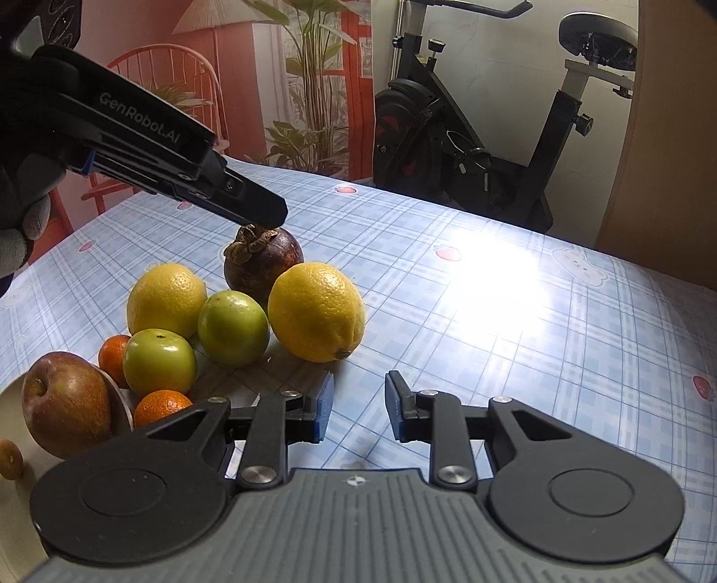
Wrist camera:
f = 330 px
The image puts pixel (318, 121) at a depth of 96.0 cm.
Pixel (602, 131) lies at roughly 74.5 cm from the camera.
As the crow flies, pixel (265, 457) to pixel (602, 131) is 118.9 cm.
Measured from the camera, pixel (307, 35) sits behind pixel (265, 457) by 70.4 cm.
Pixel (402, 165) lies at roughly 115.4 cm from the camera.
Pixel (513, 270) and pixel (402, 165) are 99.1 cm apart.
